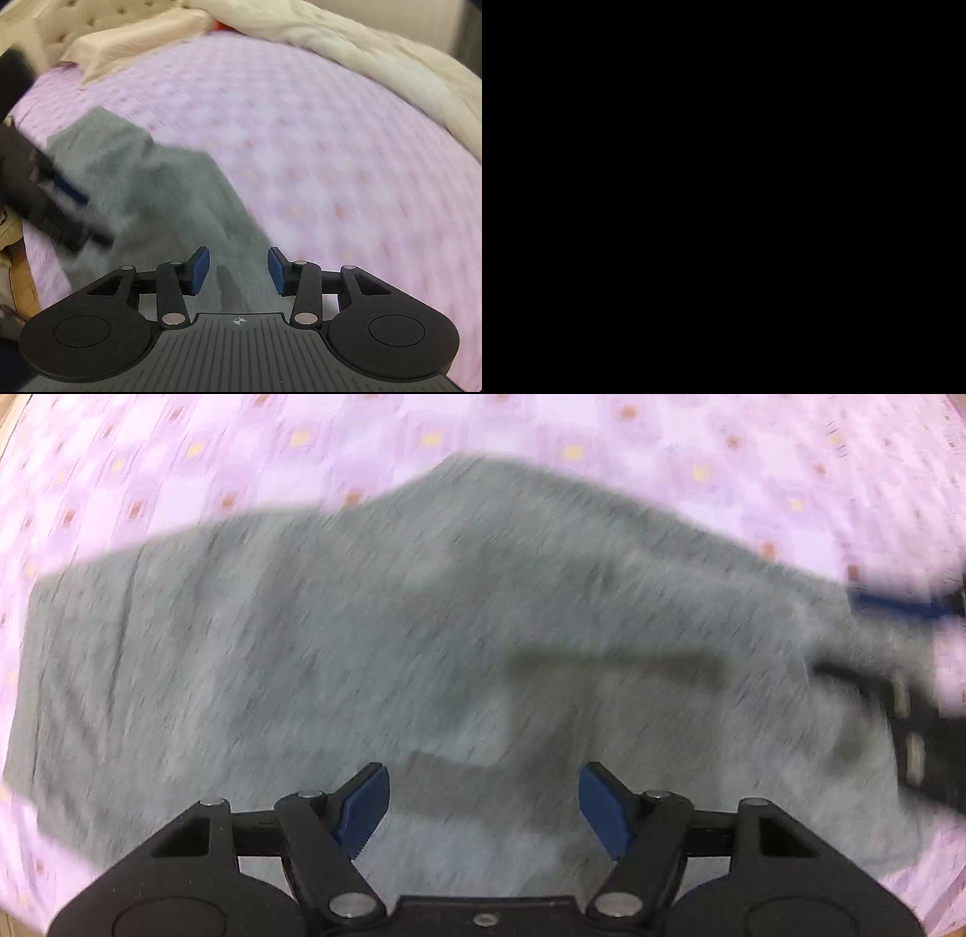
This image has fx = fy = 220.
Taking depth into account, what's the distance between the cream duvet at 376,57 and pixel 388,87?
A: 126 mm
B: 197 mm
A
Taking depth into account, what's the distance between pixel 82,146 and pixel 239,69?
A: 47 mm
B: 437 mm
C: 208 mm
D: 99 mm
B
Taking depth into account, what's the distance between pixel 366,44 and pixel 314,53?
A: 125 mm
B: 234 mm
B
Taking depth into account, what's the distance between pixel 95,122 and pixel 67,103?
A: 319 mm
B: 626 mm
A
Answer this for the image: pixel 314,53 closer to the camera than the cream duvet at 376,57?
A: No
B: Yes
A
Depth of pixel 239,69 from the viewer?
A: 854 mm
B: 200 mm
C: 325 mm
D: 526 mm
D
Compare pixel 388,87 with pixel 82,146: which one is closer to the camera?
A: pixel 82,146
B: pixel 388,87
A
Estimate depth: pixel 95,122.
A: 333 mm
B: 759 mm
C: 221 mm
D: 503 mm
A
